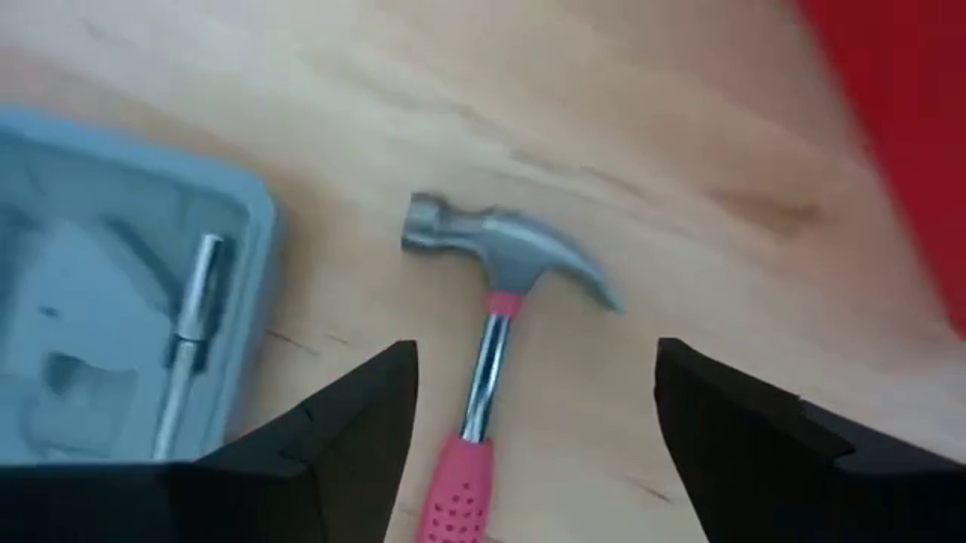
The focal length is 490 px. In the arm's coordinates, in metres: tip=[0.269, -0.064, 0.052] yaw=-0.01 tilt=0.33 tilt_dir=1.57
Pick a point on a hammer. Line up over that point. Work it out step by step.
Hammer: at (485, 383)
Spot straight below the gripper: (516, 324)
Offset right in the image ≈ -0.011 m
Offset up in the image ≈ -0.020 m
Image right, in the arm's axes = (cos(yaw), sin(yaw)) = (cos(-0.01), sin(-0.01)) = (1.000, -0.010)
Image up, in the arm's axes = (-sin(yaw), cos(yaw)) = (0.010, 1.000)
Move = offset right × image right + offset up × image up = -0.011 × (1.000, -0.010) + (-0.020) × (0.010, 1.000) = (-0.011, -0.020) m
New position = tip + move = (0.269, -0.064) + (-0.011, -0.020) = (0.258, -0.084) m
Distance to move = √((-0.011)² + (-0.020)²) = 0.023 m
Lined up already (within 0.02 m)? 0.023 ≥ 0.02, so no
